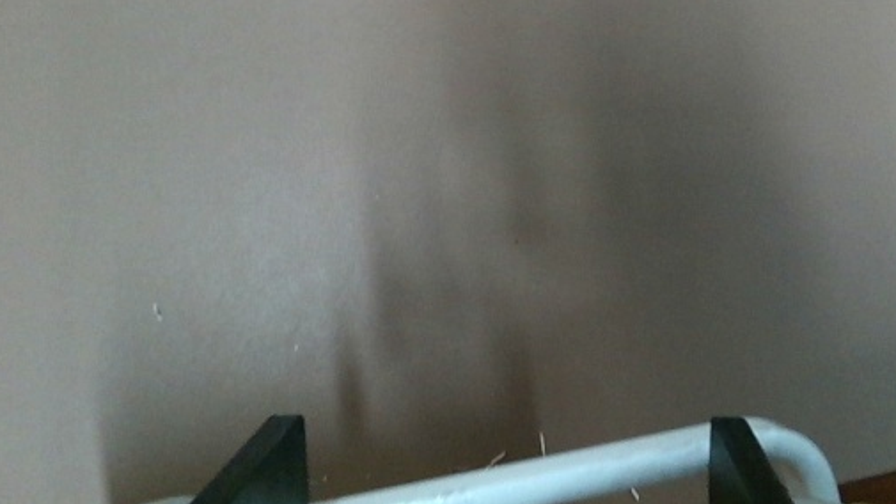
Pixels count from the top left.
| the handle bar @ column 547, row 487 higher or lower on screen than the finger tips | lower |
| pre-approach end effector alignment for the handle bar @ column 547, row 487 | 0.9 centimeters right; 0.9 centimeters down |
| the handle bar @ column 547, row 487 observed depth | 15.8 centimeters |
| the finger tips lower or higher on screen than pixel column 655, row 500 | higher |
